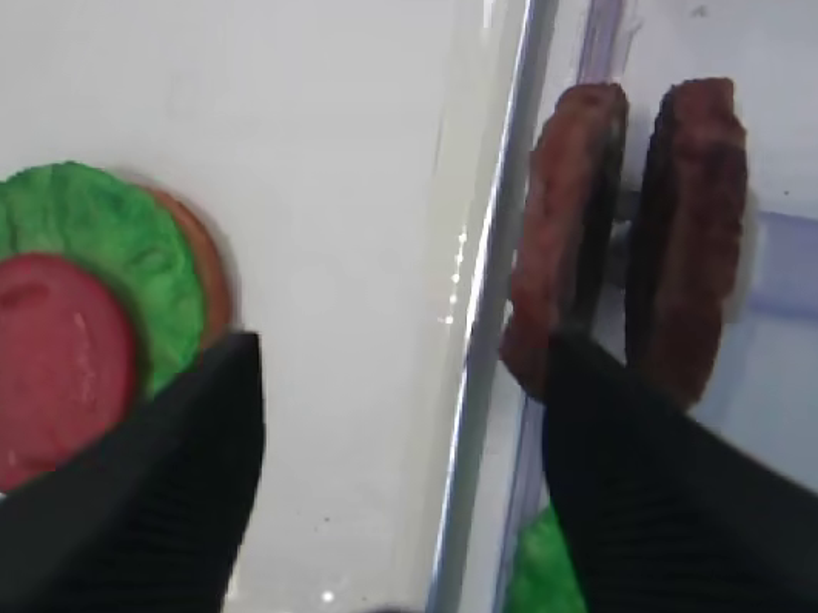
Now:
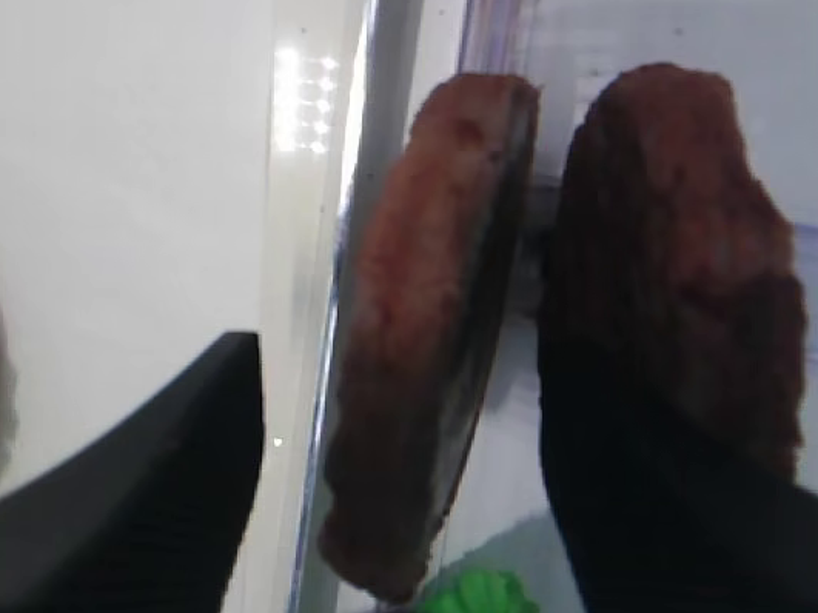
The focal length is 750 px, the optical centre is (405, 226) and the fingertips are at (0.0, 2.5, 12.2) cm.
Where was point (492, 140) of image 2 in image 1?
[605, 106]
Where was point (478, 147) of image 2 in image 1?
[597, 107]
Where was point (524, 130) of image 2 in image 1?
[618, 129]
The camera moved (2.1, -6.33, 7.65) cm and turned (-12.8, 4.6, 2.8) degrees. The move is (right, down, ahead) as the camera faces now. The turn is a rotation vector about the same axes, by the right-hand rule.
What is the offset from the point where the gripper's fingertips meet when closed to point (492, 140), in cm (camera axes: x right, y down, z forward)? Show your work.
Match in image 1: (605, 106)
Lens distortion: small
Without the rotation = (605, 106) rotated by (12.8, -4.6, -2.8) degrees = (542, -80)
Disparity in y = -80 - 140 = -220 px
Pixels from centre = -80 - 226 = -306 px
Depth = (focal length * move down - pixels from centre * move ahead) / disparity = (750 * (-6.33) - (-306) * 7.65) / (-220) = (-4747.5 - (-2340.9)) / (-220) = -2406.6 / (-220) = 10.9 cm
Right of the camera = (x - centre x) * depth / focal length = (492 - 405) * 10.9 / 750 = 1.3 cm
Down from the camera = (y - centre y) * depth / focal length = (140 - 226) * 10.9 / 750 = -1.2 cm
Offset = (right, down, depth) - fingertips = (1.3, -1.2, 10.9) - (0.0, 2.5, 12.2) = (1.3, -3.7, -1.3) cm
Between the fingers? no
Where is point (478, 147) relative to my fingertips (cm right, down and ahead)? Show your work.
Match in image 1: (597, 107)
Lens distortion: small
Without the rotation = (597, 107) rotated by (12.8, -4.6, -2.8) degrees = (533, -79)
Disparity in y = -79 - 147 = -226 px
Pixels from centre = -79 - 226 = -305 px
Depth = (focal length * move down - pixels from centre * move ahead) / disparity = (750 * (-6.33) - (-305) * 7.65) / (-226) = (-4747.5 - (-2333.25)) / (-226) = -2414.25 / (-226) = 10.7 cm
Right of the camera = (x - centre x) * depth / focal length = (478 - 405) * 10.7 / 750 = 1.0 cm
Down from the camera = (y - centre y) * depth / focal length = (147 - 226) * 10.7 / 750 = -1.1 cm
Offset = (right, down, depth) - fingertips = (1.0, -1.1, 10.7) - (0.0, 2.5, 12.2) = (1.0, -3.6, -1.5) cm
Between the fingers? no
